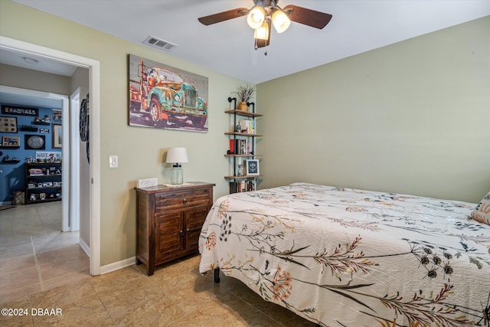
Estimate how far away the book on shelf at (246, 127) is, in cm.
364.8
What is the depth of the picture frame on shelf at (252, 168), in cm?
372.5
